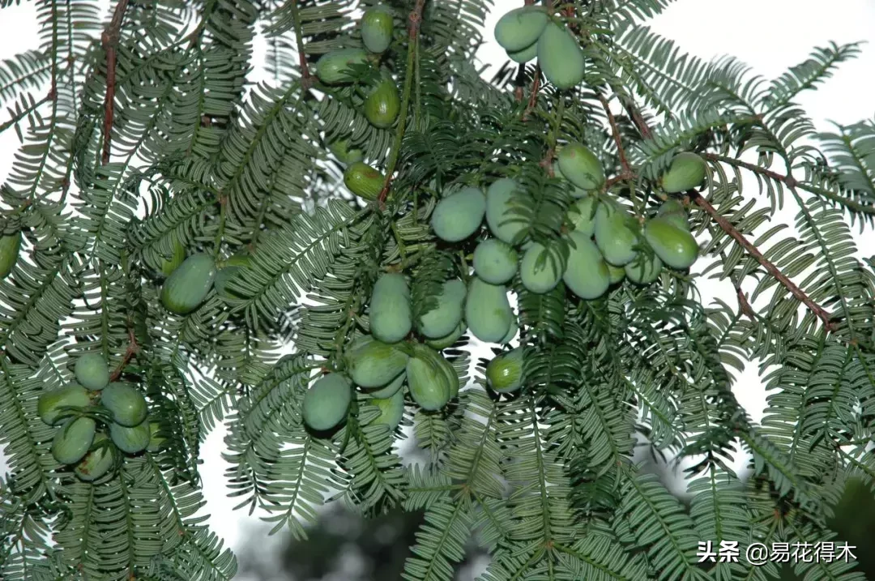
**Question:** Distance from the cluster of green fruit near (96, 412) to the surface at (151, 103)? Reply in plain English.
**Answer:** 14 cm

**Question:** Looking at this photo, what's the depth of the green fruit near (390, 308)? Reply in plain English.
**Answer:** About 45 cm.

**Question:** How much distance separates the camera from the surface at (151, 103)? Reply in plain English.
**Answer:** I'd estimate 55 cm.

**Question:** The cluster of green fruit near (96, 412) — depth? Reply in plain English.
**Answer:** I'd estimate 50 cm.

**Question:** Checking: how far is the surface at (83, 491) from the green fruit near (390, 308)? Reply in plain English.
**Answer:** roughly 17 cm

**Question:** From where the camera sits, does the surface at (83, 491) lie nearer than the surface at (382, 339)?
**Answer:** no

